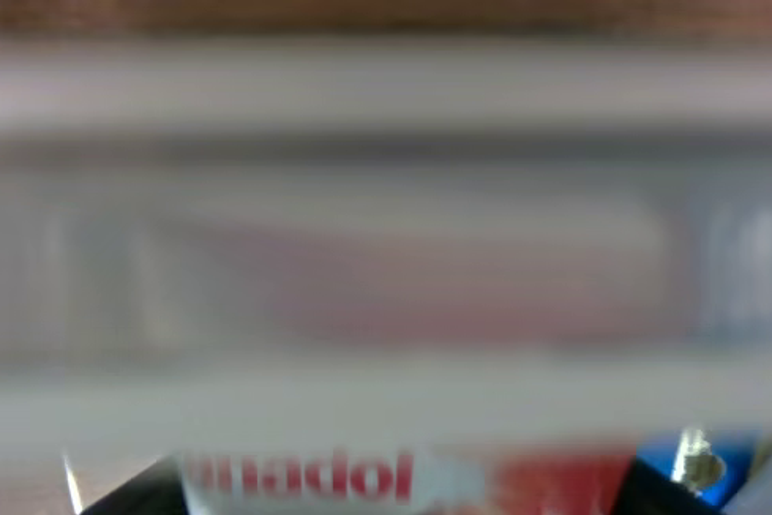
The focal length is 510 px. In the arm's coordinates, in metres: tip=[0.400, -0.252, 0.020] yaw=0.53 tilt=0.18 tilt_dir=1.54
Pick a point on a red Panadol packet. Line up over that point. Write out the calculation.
Red Panadol packet: pixel (452, 507)
Where the gripper would land: (375, 409)
Offset right in the picture ≈ 0.007 m
Offset up in the picture ≈ 0.012 m, ignoring height (the point only appears below the landing spot because of the viewpoint)
Picture right, in the arm's axes = (cos(yaw), sin(yaw)) = (cos(0.53), sin(0.53)) = (0.863, 0.506)
Picture up, in the arm's axes = (-sin(yaw), cos(yaw)) = (-0.506, 0.863)
Move = offset right * picture right + offset up * picture up = 0.007 * (0.863, 0.506) + 0.012 * (-0.506, 0.863) = (0.000, 0.014) m
Target = tip + move = (0.400, -0.252) + (0.000, 0.014) = (0.400, -0.238) m
Length of the move = sqrt(0.000^2 + 0.014^2) = 0.014 m
Already lined up (within 0.02 m)? 0.014 < 0.02, so yes
